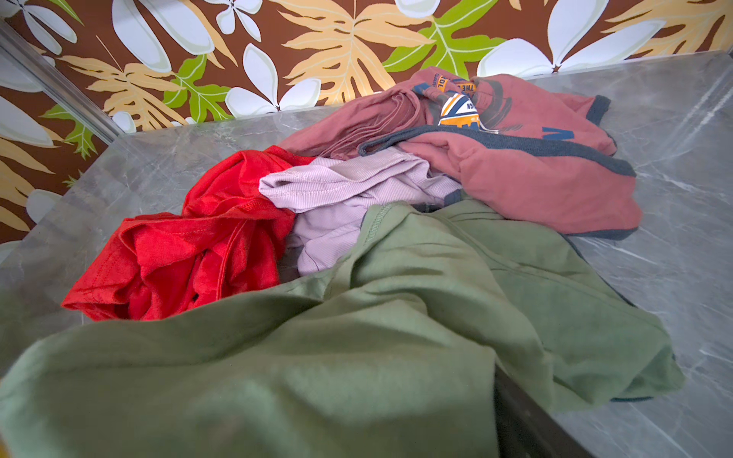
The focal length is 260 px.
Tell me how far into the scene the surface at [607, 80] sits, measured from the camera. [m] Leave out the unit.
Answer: 0.350
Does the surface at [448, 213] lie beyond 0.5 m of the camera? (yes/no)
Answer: No.
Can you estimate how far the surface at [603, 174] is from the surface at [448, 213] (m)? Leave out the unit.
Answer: 0.136
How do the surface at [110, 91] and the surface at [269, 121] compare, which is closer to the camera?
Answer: surface at [269, 121]
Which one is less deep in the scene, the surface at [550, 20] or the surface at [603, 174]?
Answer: surface at [603, 174]
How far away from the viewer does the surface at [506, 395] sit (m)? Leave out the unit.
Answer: 0.074
